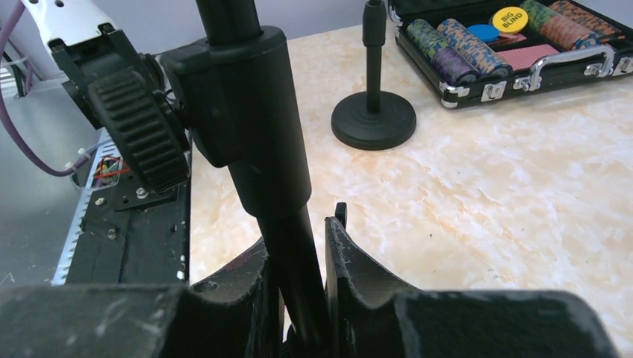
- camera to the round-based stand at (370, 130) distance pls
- The camera is 15.6 inches from the round-based stand.
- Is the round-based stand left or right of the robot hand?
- Looks like right.
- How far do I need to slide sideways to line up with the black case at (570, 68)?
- Estimate: 12.8 inches right.
